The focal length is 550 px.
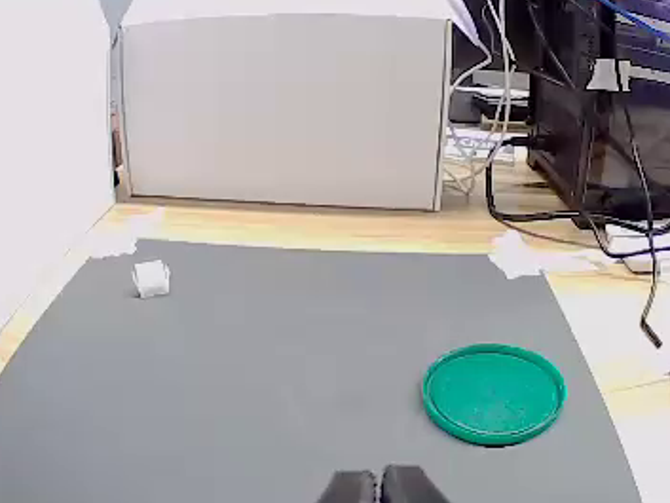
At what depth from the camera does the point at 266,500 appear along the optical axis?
0.224 m

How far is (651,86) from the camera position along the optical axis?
0.427m

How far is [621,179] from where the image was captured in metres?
0.472

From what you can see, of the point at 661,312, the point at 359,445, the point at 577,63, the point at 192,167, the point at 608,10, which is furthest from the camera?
the point at 192,167

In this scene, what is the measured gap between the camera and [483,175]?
642 millimetres

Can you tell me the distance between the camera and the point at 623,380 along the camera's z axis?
0.941ft

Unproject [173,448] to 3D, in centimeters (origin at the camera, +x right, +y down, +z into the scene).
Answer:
(-8.8, 11.0, 25.0)

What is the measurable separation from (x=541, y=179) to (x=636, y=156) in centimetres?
19.4

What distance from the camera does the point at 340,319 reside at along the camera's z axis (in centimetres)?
37.1

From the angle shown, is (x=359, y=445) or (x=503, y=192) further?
(x=503, y=192)

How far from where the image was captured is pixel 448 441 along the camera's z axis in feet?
0.856

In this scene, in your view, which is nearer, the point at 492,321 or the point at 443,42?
the point at 492,321

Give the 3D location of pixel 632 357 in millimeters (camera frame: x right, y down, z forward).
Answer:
(200, 81, 306)

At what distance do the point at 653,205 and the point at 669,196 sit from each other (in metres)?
0.024

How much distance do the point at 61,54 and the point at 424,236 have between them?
0.385 meters

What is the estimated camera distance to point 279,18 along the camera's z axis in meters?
0.456

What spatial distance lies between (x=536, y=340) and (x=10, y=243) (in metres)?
0.401

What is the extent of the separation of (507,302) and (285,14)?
31.7 centimetres

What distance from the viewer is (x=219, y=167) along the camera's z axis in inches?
21.29

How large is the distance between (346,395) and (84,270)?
0.261 meters

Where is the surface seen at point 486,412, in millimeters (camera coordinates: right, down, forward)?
(82, 93, 275)

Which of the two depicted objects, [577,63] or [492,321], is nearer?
[492,321]

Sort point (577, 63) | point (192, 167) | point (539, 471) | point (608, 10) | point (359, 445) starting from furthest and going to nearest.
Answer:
point (192, 167), point (577, 63), point (608, 10), point (359, 445), point (539, 471)
